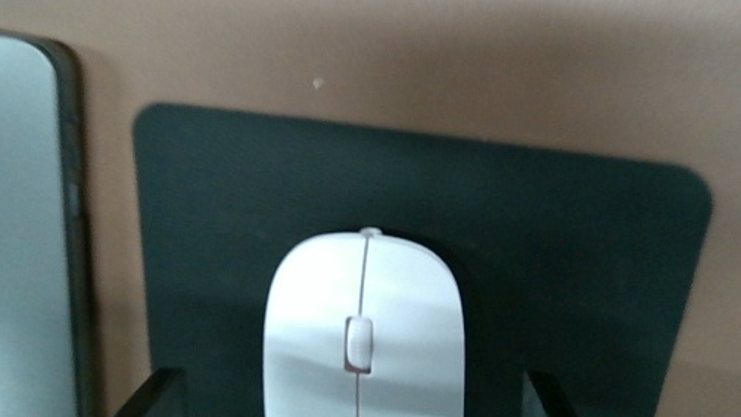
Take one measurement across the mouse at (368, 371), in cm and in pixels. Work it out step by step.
Actual size ≈ 5.8 cm
Edges: (264, 371), (464, 371)
Apparent size = 464 - 264 = 200 px
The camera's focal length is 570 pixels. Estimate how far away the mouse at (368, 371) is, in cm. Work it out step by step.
Depth = focal length · actual size / apparent size = 570 · 5.8 / 200 = 16.5 cm
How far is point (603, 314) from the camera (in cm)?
15.9
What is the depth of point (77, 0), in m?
0.162
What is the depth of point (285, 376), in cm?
16.5
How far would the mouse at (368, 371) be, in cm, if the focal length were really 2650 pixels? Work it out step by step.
Depth = focal length · actual size / apparent size = 2650 · 5.8 / 200 = 76.8 cm
